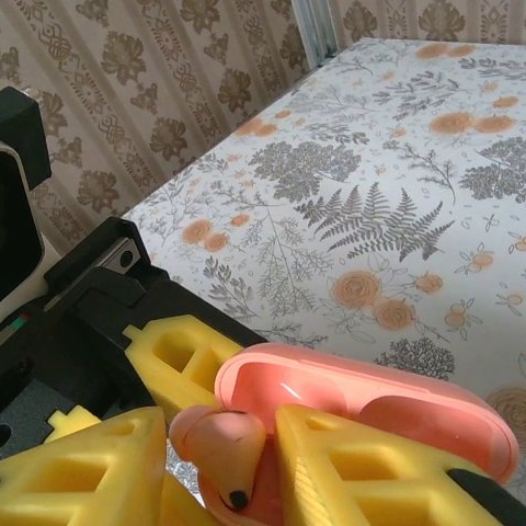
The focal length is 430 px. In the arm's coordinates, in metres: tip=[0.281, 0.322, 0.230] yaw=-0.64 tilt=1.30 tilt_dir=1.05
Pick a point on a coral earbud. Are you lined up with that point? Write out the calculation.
Coral earbud: pixel (230, 438)
Going straight down, the gripper lands at: (221, 425)
Error right in the image ≈ 0.003 m
Error up in the image ≈ -0.005 m
Image right, in the arm's axes = (cos(yaw), sin(yaw)) = (cos(-0.64), sin(-0.64)) = (0.802, -0.597)
Image up, in the arm's axes = (-sin(yaw), cos(yaw)) = (0.597, 0.802)
Move = error right × image right + error up × image up = 0.003 × (0.802, -0.597) + (-0.005) × (0.597, 0.802) = (-0.001, -0.006) m
Target = tip + move = (0.281, 0.322) + (-0.001, -0.006) = (0.280, 0.316) m
Length of the move = √((-0.001)² + (-0.006)²) = 0.006 m
Lined up (within 0.02 m)? 0.006 < 0.02, so yes
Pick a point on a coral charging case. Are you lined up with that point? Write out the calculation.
Coral charging case: pixel (377, 400)
Going straight down, the gripper lands at: (221, 425)
Error right in the image ≈ 0.033 m
Error up in the image ≈ -0.001 m
Image right, in the arm's axes = (cos(yaw), sin(yaw)) = (cos(-0.64), sin(-0.64)) = (0.802, -0.597)
Image up, in the arm's axes = (-sin(yaw), cos(yaw)) = (0.597, 0.802)
Move = error right × image right + error up × image up = 0.033 × (0.802, -0.597) + (-0.001) × (0.597, 0.802) = (0.026, -0.021) m
Target = tip + move = (0.281, 0.322) + (0.026, -0.021) = (0.307, 0.301) m
Length of the move = √(0.026² + (-0.021)²) = 0.033 m
Lined up (within 0.02 m)? 0.033 ≥ 0.02, so no
